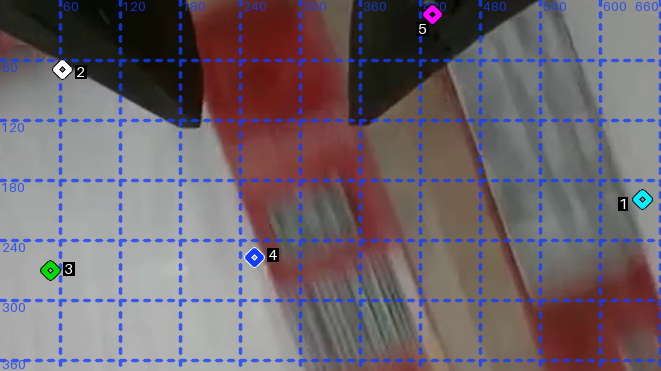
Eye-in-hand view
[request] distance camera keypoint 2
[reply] 16.8 centimetres.
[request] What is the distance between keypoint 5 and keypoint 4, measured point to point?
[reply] 11.9 centimetres.
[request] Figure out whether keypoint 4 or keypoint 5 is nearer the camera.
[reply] Keypoint 5.
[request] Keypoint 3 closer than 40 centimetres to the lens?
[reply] Yes.
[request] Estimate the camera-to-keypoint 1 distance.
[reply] 16.6 centimetres.
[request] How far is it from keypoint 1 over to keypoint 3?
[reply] 18.0 centimetres.
